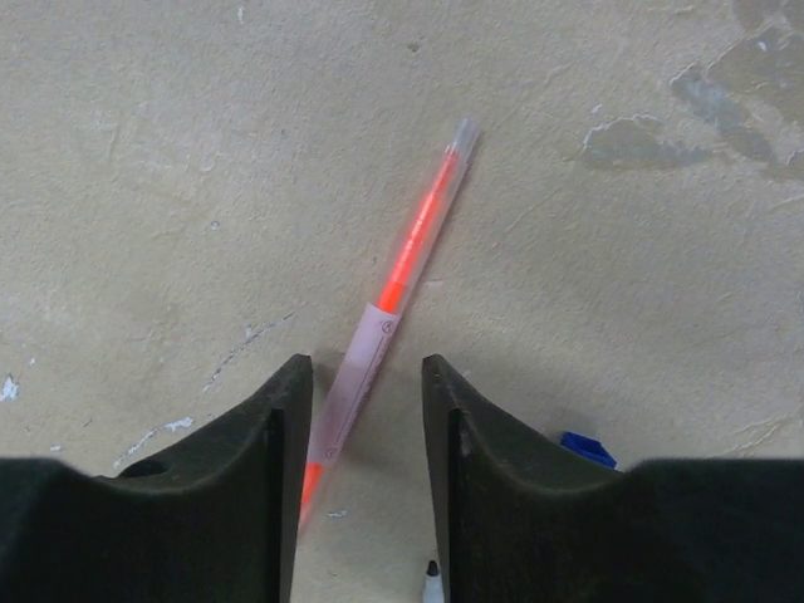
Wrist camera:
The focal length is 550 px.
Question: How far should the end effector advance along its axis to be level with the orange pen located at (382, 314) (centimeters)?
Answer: 1.3 cm

